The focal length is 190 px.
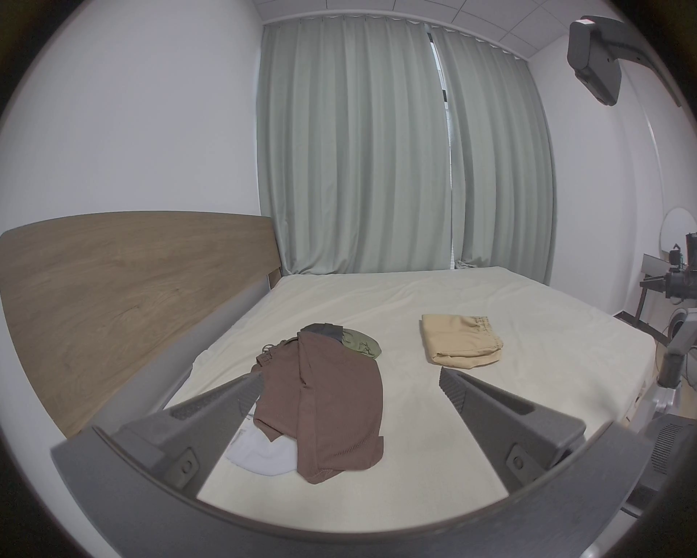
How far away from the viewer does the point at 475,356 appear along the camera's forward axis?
1.514 ft

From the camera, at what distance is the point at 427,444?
0.264 metres

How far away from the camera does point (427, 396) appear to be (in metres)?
0.379

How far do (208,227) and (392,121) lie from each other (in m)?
1.439

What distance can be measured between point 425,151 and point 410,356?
1.480 m

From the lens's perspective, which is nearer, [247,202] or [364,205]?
[247,202]

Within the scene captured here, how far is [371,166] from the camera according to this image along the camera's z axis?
126.0cm

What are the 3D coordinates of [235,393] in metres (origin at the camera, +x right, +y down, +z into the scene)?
(-0.048, 0.049, 0.065)

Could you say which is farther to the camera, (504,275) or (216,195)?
(504,275)

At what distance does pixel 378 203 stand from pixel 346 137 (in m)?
0.560

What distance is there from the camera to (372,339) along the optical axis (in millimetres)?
582

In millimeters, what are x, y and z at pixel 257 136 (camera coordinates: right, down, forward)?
(-695, -1091, 1135)

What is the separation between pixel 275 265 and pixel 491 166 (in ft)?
6.433

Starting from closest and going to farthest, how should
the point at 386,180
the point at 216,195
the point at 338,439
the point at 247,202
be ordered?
the point at 338,439 < the point at 216,195 < the point at 247,202 < the point at 386,180

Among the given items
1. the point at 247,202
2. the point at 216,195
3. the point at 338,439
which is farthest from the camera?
the point at 247,202

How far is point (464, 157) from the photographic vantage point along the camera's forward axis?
123.7 centimetres

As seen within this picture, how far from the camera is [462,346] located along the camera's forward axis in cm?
48.5

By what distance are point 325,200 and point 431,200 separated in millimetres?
832

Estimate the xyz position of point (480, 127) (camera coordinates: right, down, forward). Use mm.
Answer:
(1124, -1291, 1114)

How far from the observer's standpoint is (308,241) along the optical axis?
1438 mm

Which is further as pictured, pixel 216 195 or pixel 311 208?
pixel 311 208

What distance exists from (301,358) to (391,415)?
0.789ft

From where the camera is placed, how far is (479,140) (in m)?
1.148
